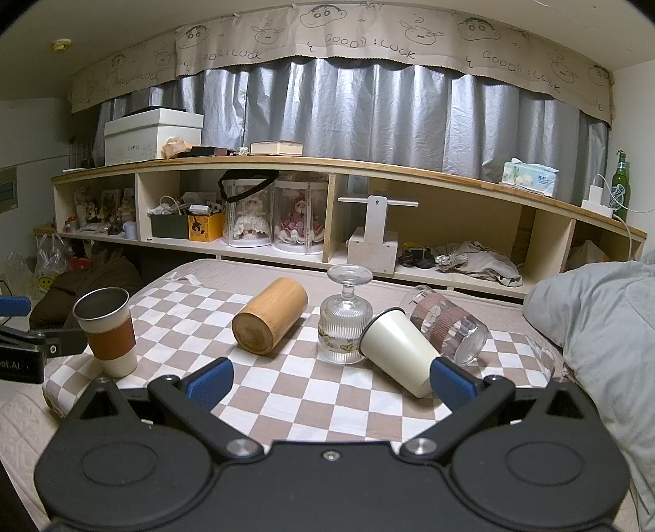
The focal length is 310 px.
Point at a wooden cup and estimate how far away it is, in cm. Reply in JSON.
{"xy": [262, 322], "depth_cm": 39.4}
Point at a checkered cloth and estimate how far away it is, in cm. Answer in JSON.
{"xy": [290, 394], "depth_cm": 35.6}
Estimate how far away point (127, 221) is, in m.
1.052
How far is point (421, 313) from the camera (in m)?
0.442
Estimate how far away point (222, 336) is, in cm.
45.2
